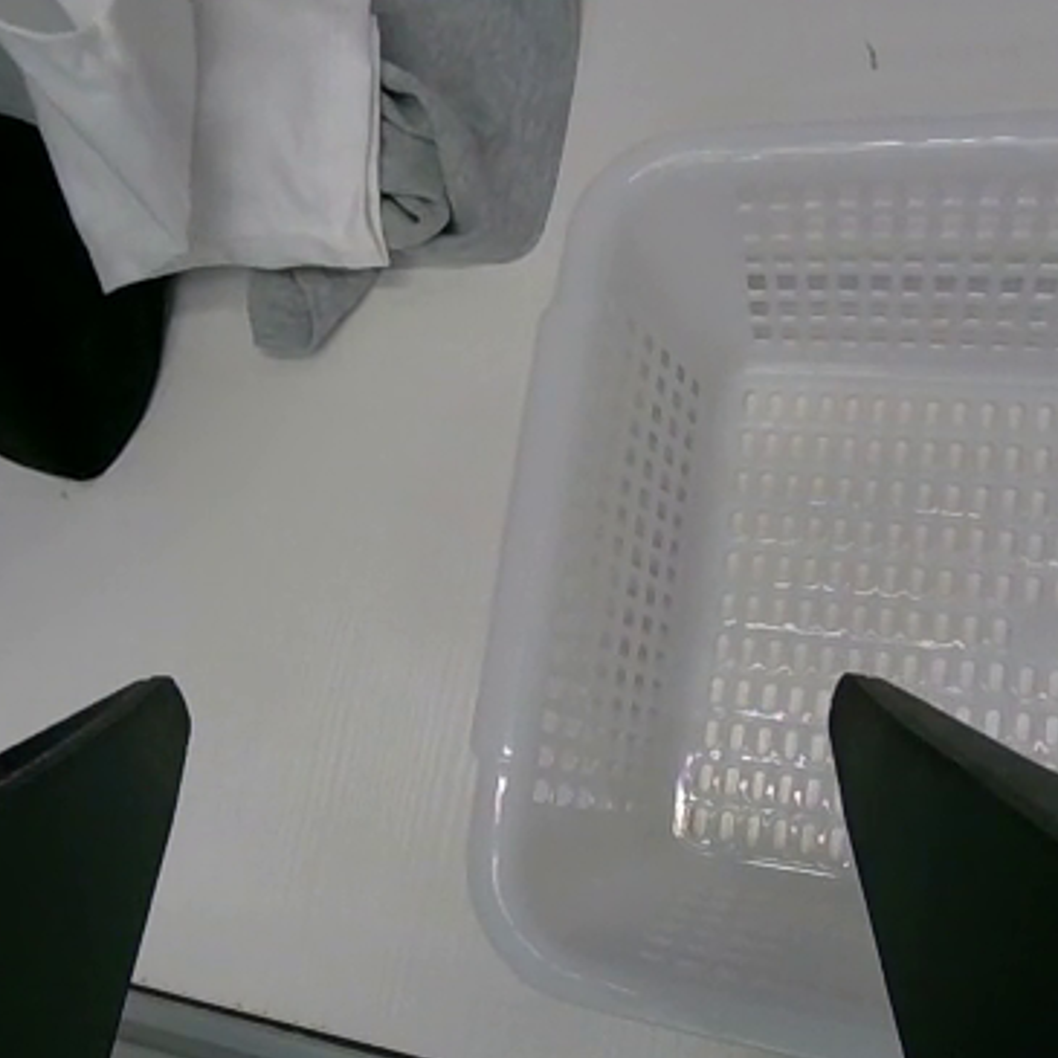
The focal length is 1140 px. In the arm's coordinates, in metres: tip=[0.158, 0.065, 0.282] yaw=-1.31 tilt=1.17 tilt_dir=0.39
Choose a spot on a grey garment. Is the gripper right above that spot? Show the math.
Grey garment: pixel (482, 36)
Spot straight below the gripper: (734, 822)
Error right in the picture ≈ -0.093 m
Error up in the picture ≈ 0.348 m
Picture right, in the arm's axes = (cos(yaw), sin(yaw)) = (cos(-1.31), sin(-1.31)) = (0.258, -0.966)
Picture up, in the arm's axes = (-sin(yaw), cos(yaw)) = (0.966, 0.258)
Move = error right × picture right + error up × picture up = -0.093 × (0.258, -0.966) + 0.348 × (0.966, 0.258) = (0.312, 0.180) m
Target = tip + move = (0.158, 0.065) + (0.312, 0.180) = (0.470, 0.245) m
Length of the move = √(0.312² + 0.180²) = 0.360 m
Lined up (within 0.02 m)? 0.360 ≥ 0.02, so no
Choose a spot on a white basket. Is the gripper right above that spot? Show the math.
White basket: pixel (1036, 421)
Spot straight below the gripper: (734, 822)
Error right in the picture ≈ 0.113 m
Error up in the picture ≈ 0.136 m
Picture right, in the arm's axes = (cos(yaw), sin(yaw)) = (cos(-1.31), sin(-1.31)) = (0.258, -0.966)
Picture up, in the arm's axes = (-sin(yaw), cos(yaw)) = (0.966, 0.258)
Move = error right × picture right + error up × picture up = 0.113 × (0.258, -0.966) + 0.136 × (0.966, 0.258) = (0.161, -0.074) m
Target = tip + move = (0.158, 0.065) + (0.161, -0.074) = (0.319, -0.009) m
Length of the move = √(0.161² + (-0.074)²) = 0.177 m
Lined up (within 0.02 m)? 0.177 ≥ 0.02, so no
